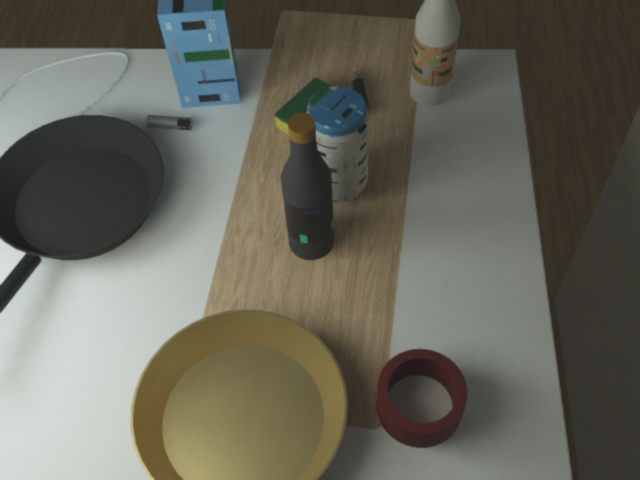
Q: At what distance from the camera does the battery at pixel [169, 122] appear, in mm?
A: About 1138 mm from the camera.
Q: What distance separates the spot at [54, 138] from the camera, in mm?
A: It's 1116 mm away.
Q: How far is the box at pixel [200, 51] from me, looking through this camera, in mm?
A: 1084 mm, roughly.
Q: Guess how far the jar at pixel [342, 138] is from the lens. (in mm)
A: Somewhere near 956 mm.
Q: How far is the bottle at pixel [307, 192] from the jar at pixel [342, 138], in mm?
A: The distance is about 99 mm.
